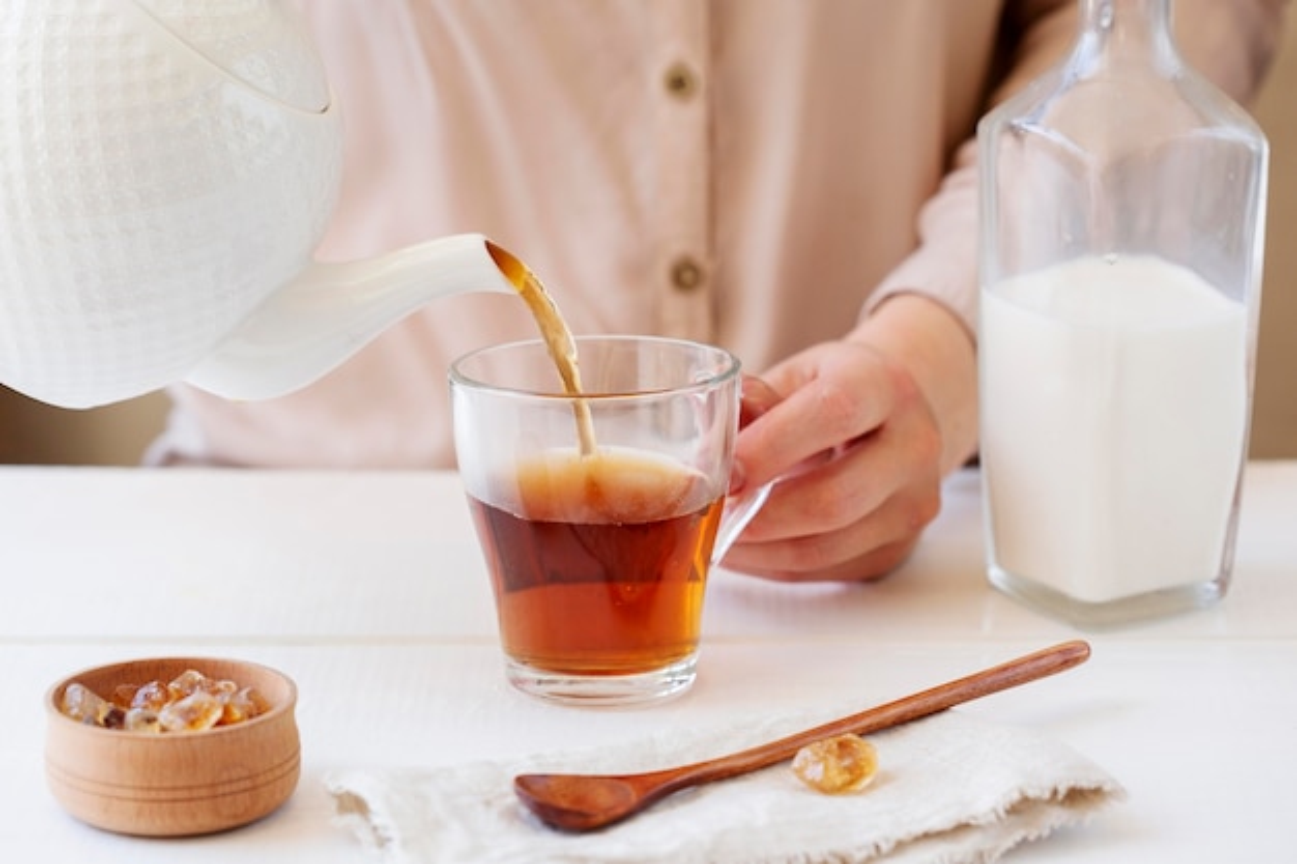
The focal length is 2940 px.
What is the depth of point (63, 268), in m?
0.80
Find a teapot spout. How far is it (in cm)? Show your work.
Location: (347, 313)
Endpoints: (185, 380), (500, 247)
Span in pixels = √((500 - 185)² + (380 - 247)²) = 342 px
Real span ≈ 10.0 cm
Distance from the camera = focal length × real span / span in pixels = 2940 × 10.0 / 342 = 86.0 cm
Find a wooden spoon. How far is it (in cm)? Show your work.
Location: (655, 786)
Endpoints: (531, 811), (1086, 653)
Span in pixels = √((1086 - 531)² + (811 - 653)²) = 577 px
Real span ≈ 15.7 cm
Distance from the camera = focal length × real span / span in pixels = 2940 × 15.7 / 577 = 80.0 cm
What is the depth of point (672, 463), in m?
0.89
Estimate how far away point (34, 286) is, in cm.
80.7
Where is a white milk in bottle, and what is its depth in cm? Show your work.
Location: (1113, 427)
Endpoints: (1101, 601), (1121, 257)
Span in pixels = √((1121 - 1101)² + (601 - 257)²) = 345 px
Real span ≈ 11.2 cm
Distance from the camera = focal length × real span / span in pixels = 2940 × 11.2 / 345 = 95.4 cm
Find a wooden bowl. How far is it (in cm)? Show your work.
Location: (175, 757)
Endpoints: (46, 765), (299, 749)
Span in pixels = √((299 - 46)² + (765 - 749)²) = 254 px
Real span ≈ 6.8 cm
Distance from the camera = focal length × real span / span in pixels = 2940 × 6.8 / 254 = 78.7 cm
